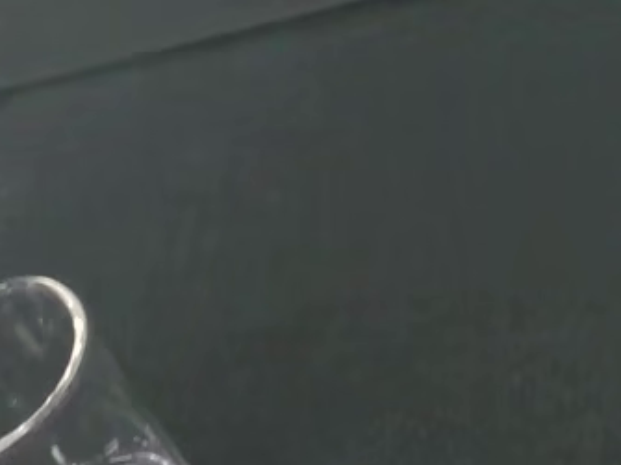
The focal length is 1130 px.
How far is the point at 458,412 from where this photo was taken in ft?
1.243

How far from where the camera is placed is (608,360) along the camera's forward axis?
1.232 feet

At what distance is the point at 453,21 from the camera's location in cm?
53.3

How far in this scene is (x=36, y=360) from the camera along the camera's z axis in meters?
0.353

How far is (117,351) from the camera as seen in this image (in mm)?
450

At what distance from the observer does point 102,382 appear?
0.332 meters

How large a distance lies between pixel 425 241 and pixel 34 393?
0.162 meters

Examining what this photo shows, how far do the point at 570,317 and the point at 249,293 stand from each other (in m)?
0.126

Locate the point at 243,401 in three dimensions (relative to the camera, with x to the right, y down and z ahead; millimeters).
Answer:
(-24, 62, 411)

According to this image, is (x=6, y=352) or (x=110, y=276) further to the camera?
(x=110, y=276)

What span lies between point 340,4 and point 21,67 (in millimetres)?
189

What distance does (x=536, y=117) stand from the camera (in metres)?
0.469

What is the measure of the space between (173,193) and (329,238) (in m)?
0.090

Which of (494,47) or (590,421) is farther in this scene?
(494,47)

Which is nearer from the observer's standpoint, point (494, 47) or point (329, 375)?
point (329, 375)

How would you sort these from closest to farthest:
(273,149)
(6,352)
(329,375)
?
1. (6,352)
2. (329,375)
3. (273,149)

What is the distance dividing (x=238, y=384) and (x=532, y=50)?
20.0 centimetres

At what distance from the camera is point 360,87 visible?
1.709ft

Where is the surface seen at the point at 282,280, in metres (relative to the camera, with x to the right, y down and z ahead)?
(-0.011, 0.019, 0.448)

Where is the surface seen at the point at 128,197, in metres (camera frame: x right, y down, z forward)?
(-0.084, -0.016, 0.519)

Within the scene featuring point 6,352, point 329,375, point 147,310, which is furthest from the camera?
point 147,310

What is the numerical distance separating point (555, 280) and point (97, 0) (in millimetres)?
365

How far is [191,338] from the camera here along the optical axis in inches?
17.39
